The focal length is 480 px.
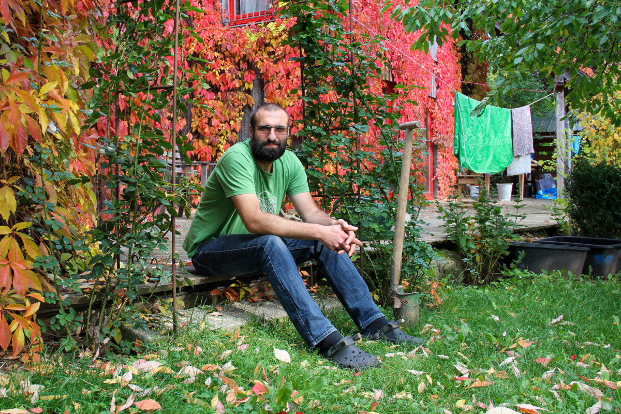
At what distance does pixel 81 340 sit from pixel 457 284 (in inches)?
108

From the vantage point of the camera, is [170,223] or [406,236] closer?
[170,223]

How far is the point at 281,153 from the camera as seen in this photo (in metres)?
2.65

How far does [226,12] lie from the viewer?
23.2ft

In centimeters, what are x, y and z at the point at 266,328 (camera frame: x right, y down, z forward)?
(-22, 60, 239)

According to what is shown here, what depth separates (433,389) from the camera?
6.00 ft

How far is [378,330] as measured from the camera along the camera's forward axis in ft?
7.80

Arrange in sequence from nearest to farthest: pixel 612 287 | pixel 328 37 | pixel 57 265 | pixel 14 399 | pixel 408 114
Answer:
pixel 14 399 → pixel 57 265 → pixel 328 37 → pixel 612 287 → pixel 408 114

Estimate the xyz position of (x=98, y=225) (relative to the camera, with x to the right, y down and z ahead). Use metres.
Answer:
(-0.87, 0.08, 2.00)

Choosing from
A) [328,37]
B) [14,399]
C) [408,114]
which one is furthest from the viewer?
[408,114]

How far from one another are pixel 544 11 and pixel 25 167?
2.88 m

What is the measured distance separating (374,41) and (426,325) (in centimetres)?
168

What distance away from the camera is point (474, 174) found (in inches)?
483

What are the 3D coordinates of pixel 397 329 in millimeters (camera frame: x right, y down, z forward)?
(427, 605, 2387)

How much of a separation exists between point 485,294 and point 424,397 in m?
1.76

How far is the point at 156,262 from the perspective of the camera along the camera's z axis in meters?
2.15

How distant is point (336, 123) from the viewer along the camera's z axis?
332 centimetres

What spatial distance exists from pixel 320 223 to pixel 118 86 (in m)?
1.26

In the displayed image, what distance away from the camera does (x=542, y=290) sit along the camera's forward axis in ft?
11.6

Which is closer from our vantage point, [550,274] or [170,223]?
[170,223]

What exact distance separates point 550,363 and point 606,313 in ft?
3.77

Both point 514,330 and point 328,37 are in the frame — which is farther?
point 328,37

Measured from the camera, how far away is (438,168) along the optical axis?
10.9 m
